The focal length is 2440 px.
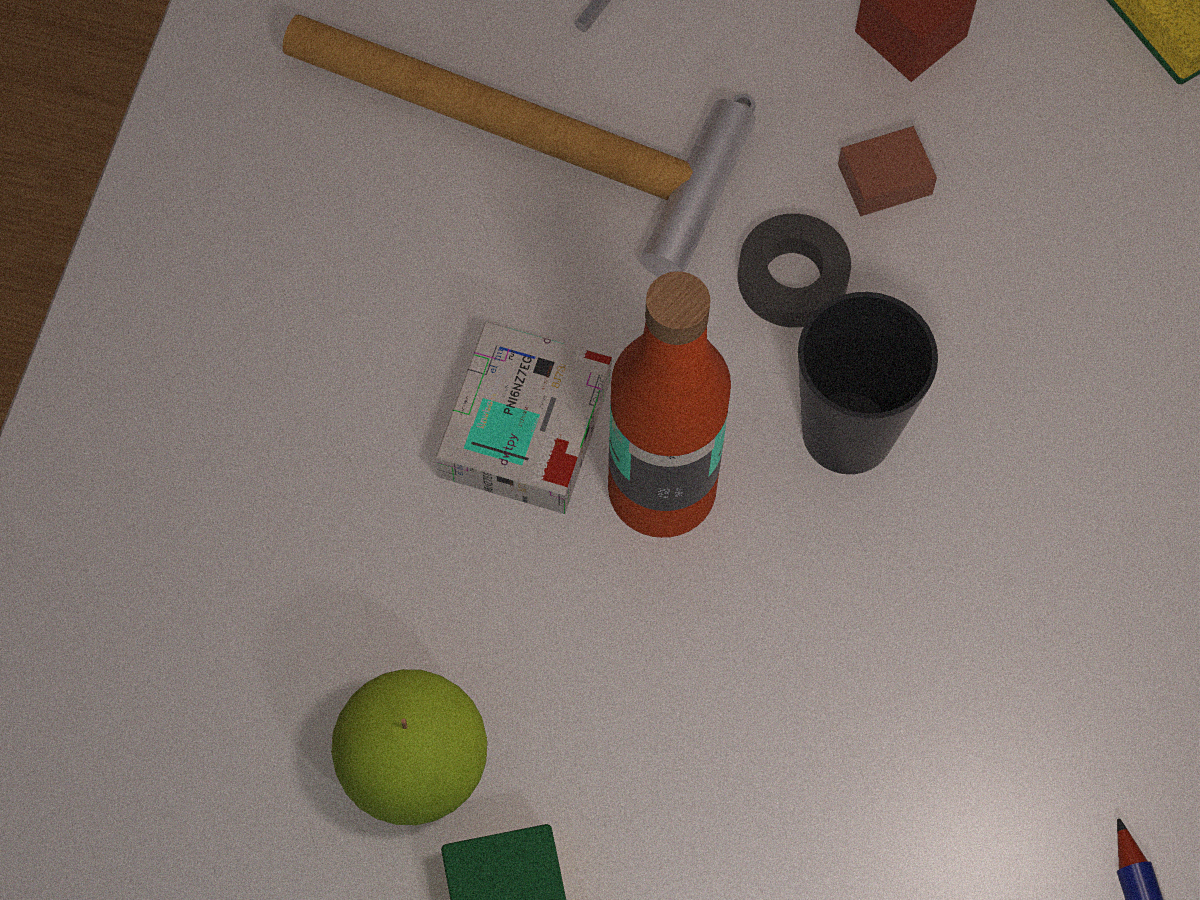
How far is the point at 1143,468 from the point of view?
135.4 centimetres

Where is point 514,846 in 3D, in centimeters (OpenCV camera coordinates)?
(-4.3, 20.1, 123.8)

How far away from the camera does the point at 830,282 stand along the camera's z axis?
1.376 m

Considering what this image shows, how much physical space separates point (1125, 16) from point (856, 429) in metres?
0.362

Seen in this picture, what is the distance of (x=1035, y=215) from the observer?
1.416 meters

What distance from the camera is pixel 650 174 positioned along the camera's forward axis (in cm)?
139.7

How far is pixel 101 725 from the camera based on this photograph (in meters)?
1.291

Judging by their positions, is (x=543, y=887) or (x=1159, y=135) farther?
(x=1159, y=135)

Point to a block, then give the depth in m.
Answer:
[887,171], 1.402 m

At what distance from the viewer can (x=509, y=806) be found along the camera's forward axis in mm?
1276

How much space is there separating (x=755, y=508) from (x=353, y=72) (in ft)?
1.156

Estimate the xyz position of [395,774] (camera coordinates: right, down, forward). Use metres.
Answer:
(-0.102, 0.161, 1.213)

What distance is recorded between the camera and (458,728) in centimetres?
122.4

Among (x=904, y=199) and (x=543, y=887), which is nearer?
(x=543, y=887)

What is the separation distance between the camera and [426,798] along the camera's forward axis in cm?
121.9

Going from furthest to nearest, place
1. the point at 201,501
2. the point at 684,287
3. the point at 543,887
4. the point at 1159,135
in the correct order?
the point at 1159,135
the point at 201,501
the point at 543,887
the point at 684,287

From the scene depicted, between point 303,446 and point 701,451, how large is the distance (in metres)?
0.247

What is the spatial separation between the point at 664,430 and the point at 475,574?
175 mm
